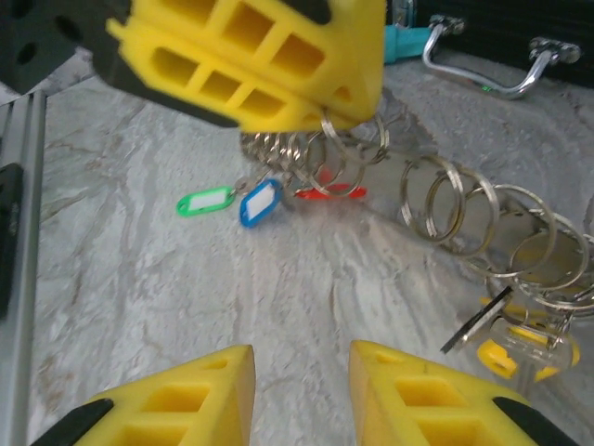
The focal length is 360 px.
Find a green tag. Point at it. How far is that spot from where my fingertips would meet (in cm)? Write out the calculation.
Where the fingertips would meet: at (302, 360), depth: about 9.3 cm
Green tag: at (211, 200), depth: about 28.2 cm
Forward = object depth - fingertip depth = 28.2 - 9.3 = 18.9 cm
Right of the fingertips: about -6.9 cm
Down from the fingertips: about -5.3 cm
Straight-line distance = sqrt(forward^2 + right^2 + down^2) = sqrt(18.9^2 + (-6.9)^2 + (-5.3)^2) = 20.8 cm
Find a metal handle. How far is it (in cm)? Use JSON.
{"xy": [548, 51], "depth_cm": 25.5}
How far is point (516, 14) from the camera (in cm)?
26.9
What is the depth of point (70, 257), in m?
0.281
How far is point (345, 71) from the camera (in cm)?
8.1
